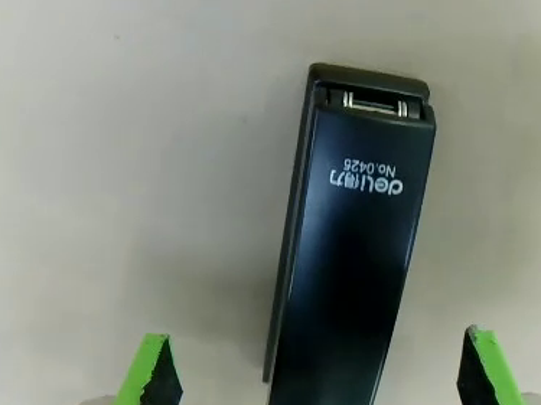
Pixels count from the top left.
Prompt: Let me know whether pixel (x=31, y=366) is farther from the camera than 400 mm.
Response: No.

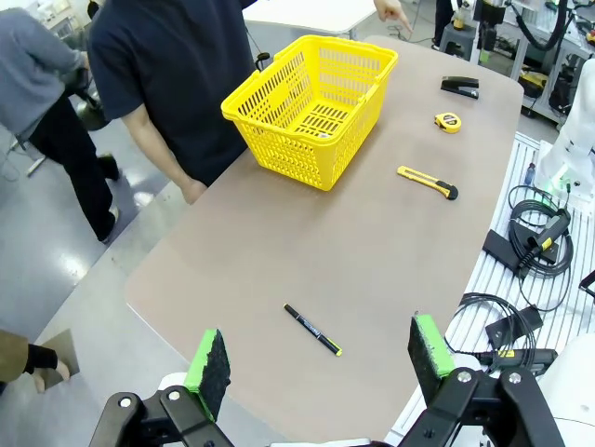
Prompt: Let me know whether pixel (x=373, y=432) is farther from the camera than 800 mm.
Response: No.

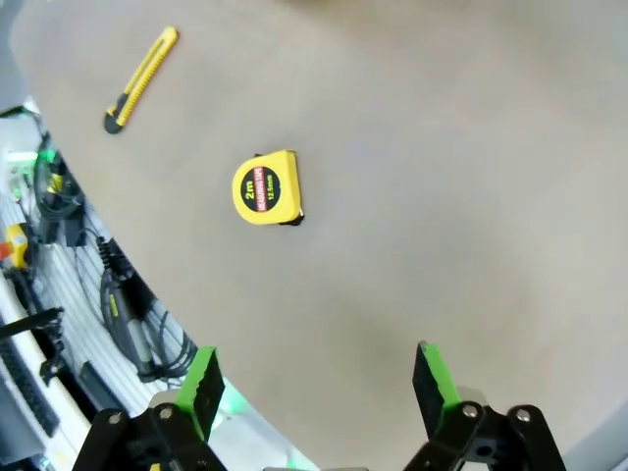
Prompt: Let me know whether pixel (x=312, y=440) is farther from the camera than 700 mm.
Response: No.

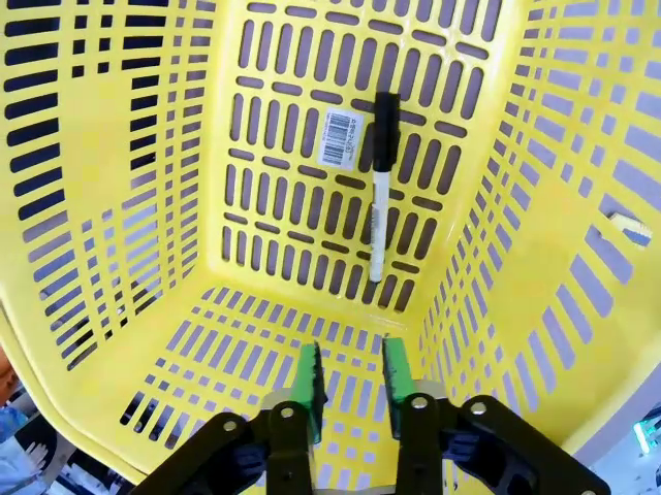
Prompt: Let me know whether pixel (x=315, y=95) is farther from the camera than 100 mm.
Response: Yes.

